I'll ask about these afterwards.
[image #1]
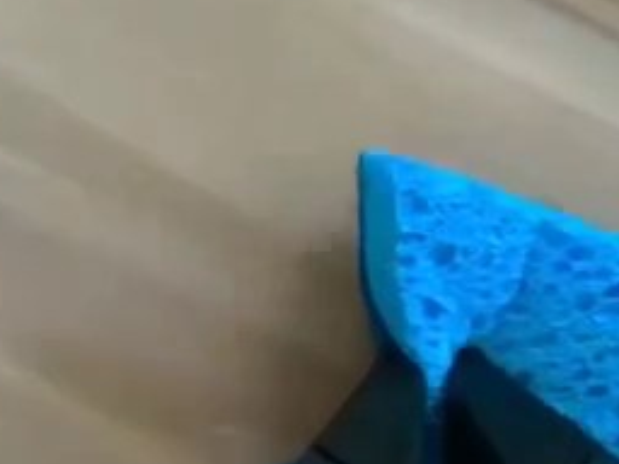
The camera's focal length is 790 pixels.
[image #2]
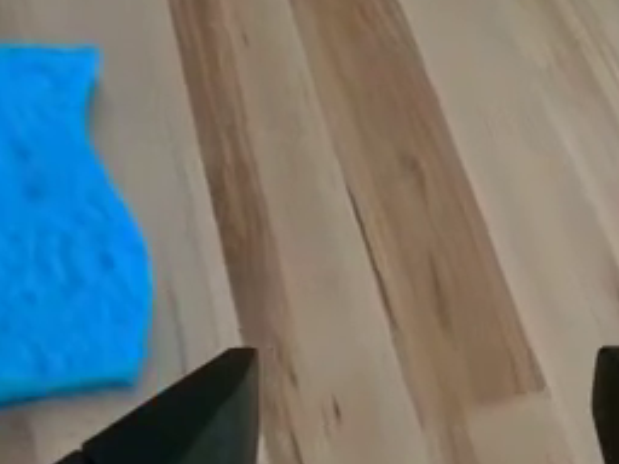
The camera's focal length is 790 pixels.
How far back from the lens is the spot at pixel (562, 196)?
Approx. 10.8 in

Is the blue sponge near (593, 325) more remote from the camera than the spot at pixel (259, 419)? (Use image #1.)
No

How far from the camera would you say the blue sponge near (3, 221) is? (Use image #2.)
Approx. 8.4 in

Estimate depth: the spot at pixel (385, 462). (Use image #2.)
Approx. 8.5 in

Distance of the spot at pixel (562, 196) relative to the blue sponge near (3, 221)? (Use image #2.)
Approx. 7.1 in

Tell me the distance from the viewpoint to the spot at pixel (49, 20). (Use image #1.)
Approx. 4.8 in

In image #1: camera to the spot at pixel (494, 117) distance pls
Approx. 4.8 in

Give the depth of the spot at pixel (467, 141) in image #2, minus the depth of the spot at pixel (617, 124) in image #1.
6.1 in

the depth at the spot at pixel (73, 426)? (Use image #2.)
Approx. 8.2 in

